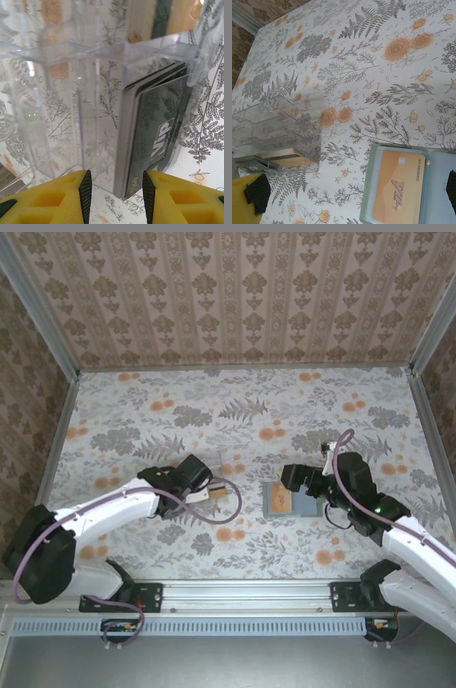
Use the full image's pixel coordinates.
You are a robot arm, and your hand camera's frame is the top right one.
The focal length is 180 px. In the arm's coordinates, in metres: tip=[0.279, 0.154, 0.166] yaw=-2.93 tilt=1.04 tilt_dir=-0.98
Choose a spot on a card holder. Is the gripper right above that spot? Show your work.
Card holder: pixel (437, 186)
Going straight down, the gripper lands at: (428, 193)
Gap right in the image ≈ 0.011 m
Gap up in the image ≈ 0.006 m
Image right, in the arm's axes = (cos(yaw), sin(yaw)) = (cos(-2.93), sin(-2.93)) = (-0.978, -0.210)
Image up, in the arm's axes = (-sin(yaw), cos(yaw)) = (0.210, -0.978)
Move = gap right × image right + gap up × image up = 0.011 × (-0.978, -0.210) + 0.006 × (0.210, -0.978) = (-0.009, -0.008) m
Target = tip + move = (0.279, 0.154) + (-0.009, -0.008) = (0.270, 0.146) m
Length of the move = √((-0.009)² + (-0.008)²) = 0.012 m
Lined up (within 0.02 m)? 0.012 < 0.02, so yes
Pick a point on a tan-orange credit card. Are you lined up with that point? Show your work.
Tan-orange credit card: pixel (399, 191)
Going straight down, the gripper lands at: (428, 193)
Gap right in the image ≈ -0.031 m
Gap up in the image ≈ 0.004 m
Image right, in the arm's axes = (cos(yaw), sin(yaw)) = (cos(-2.93), sin(-2.93)) = (-0.978, -0.210)
Image up, in the arm's axes = (-sin(yaw), cos(yaw)) = (0.210, -0.978)
Move = gap right × image right + gap up × image up = -0.031 × (-0.978, -0.210) + 0.004 × (0.210, -0.978) = (0.031, 0.003) m
Target = tip + move = (0.279, 0.154) + (0.031, 0.003) = (0.310, 0.157) m
Length of the move = √(0.031² + 0.003²) = 0.031 m
Lined up (within 0.02 m)? 0.031 ≥ 0.02, so no
